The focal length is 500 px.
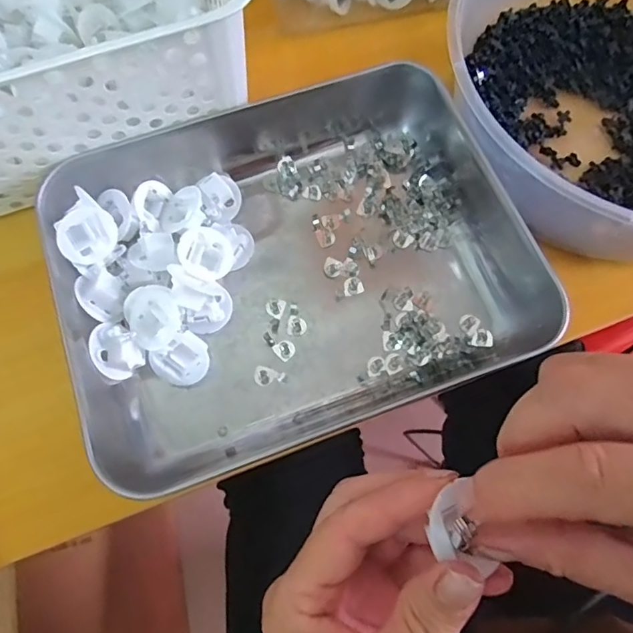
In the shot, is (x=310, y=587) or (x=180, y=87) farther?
(x=180, y=87)

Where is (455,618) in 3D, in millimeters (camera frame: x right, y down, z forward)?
(45, 98, 164)

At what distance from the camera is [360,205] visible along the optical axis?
32.8cm

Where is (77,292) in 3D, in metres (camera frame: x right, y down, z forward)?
(-0.133, -0.014, 0.279)

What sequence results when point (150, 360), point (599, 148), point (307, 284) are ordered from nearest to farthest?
point (150, 360) → point (307, 284) → point (599, 148)

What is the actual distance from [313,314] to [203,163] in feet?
0.412

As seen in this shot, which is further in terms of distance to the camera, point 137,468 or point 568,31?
point 568,31

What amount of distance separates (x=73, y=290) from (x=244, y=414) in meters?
0.118

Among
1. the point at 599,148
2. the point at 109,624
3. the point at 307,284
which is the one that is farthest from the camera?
the point at 109,624

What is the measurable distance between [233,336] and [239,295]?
0.027 m

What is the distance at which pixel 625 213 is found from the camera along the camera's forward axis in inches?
9.49

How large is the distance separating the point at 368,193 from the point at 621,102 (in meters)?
0.195

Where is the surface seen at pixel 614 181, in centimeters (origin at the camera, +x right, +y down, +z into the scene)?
(19.7, -8.9, 33.0)

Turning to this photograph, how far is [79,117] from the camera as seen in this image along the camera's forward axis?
263 millimetres

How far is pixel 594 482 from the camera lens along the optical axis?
0.421 ft

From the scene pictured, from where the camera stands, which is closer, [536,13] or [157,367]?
[157,367]

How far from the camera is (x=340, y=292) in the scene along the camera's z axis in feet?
1.018

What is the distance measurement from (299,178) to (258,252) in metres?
0.059

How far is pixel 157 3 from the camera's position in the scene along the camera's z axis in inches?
13.93

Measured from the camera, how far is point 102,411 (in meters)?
0.255

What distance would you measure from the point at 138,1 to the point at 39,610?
0.425 m

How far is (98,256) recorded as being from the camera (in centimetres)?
28.8

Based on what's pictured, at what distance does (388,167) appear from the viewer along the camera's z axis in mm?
343
